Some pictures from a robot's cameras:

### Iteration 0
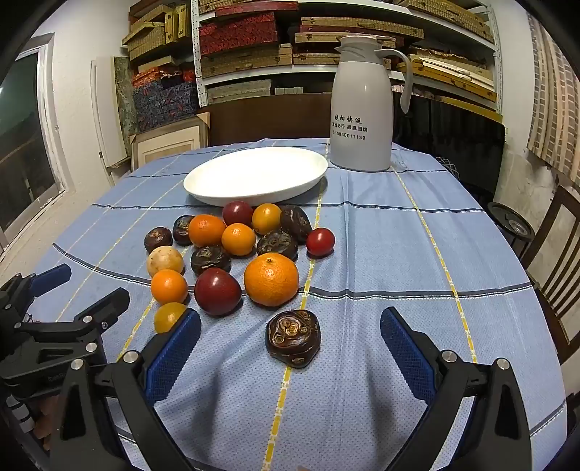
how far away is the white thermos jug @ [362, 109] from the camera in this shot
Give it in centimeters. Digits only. 35.2

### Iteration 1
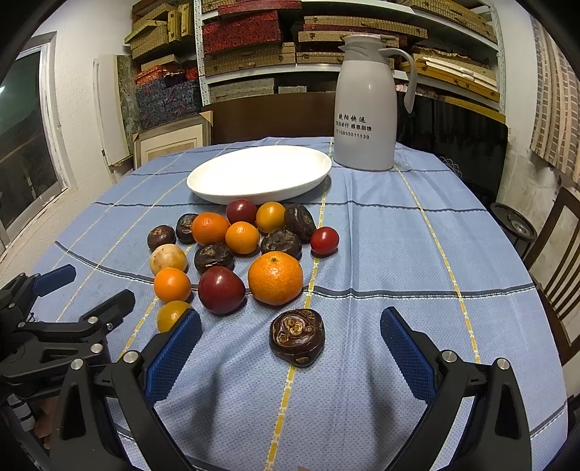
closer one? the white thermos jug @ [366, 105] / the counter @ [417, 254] counter
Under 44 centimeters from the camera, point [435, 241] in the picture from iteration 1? yes
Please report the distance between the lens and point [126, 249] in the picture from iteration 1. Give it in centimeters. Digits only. 26.7
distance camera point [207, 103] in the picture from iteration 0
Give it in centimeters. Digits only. 108.8
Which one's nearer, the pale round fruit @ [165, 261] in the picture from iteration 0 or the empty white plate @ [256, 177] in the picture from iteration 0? pale round fruit
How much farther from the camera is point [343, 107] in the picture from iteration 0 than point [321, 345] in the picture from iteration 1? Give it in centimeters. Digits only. 22.4
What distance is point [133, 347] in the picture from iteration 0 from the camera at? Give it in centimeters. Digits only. 15.3
